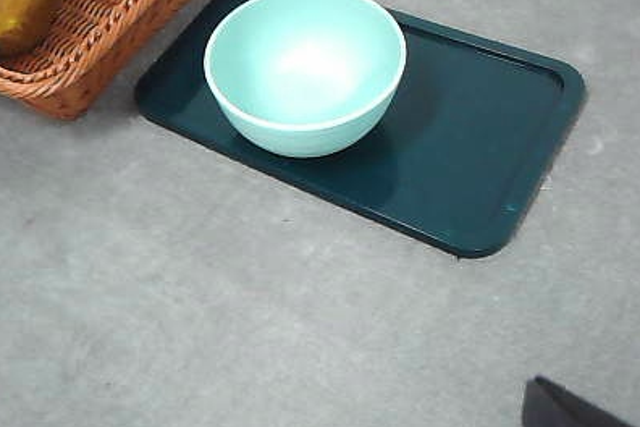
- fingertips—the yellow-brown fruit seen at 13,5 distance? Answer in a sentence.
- Measured at the fingertips, my distance to the yellow-brown fruit seen at 13,5 is 44.0 centimetres.
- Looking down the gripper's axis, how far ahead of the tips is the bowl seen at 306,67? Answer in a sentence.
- Counting only the direction the gripper points, the bowl seen at 306,67 is ahead of the jaw tips by 38.3 centimetres.
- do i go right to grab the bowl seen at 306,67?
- yep
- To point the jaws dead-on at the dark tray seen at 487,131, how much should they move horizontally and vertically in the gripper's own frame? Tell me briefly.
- Move 14.5 centimetres to the right and 3.7 centimetres down.
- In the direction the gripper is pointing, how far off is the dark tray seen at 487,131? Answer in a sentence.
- The remaining forward travel before the fingers are even with the dark tray seen at 487,131 is 34.3 centimetres.
